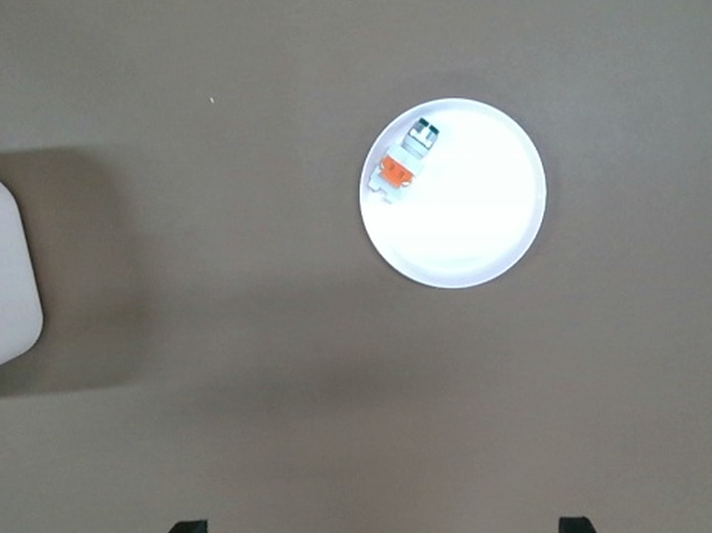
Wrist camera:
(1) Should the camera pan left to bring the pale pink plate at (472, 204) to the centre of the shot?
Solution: no
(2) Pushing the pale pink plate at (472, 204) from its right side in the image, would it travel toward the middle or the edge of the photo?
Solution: the middle
